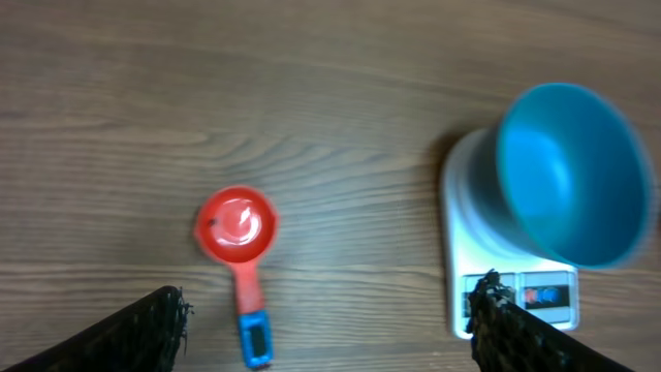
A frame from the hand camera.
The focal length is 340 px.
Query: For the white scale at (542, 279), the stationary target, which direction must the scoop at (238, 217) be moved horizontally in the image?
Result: right
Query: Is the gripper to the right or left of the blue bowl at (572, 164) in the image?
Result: left
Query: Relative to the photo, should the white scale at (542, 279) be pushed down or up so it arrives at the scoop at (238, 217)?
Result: up
